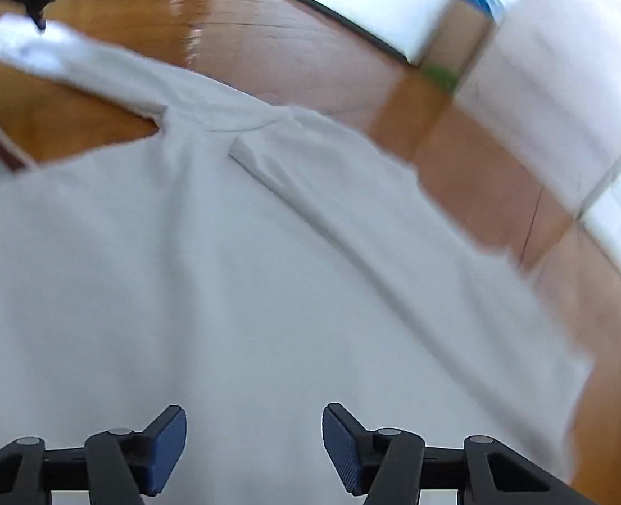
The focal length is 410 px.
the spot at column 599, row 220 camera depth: 1017 mm
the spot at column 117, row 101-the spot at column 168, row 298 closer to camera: The spot at column 168, row 298
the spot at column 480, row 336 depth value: 351 mm
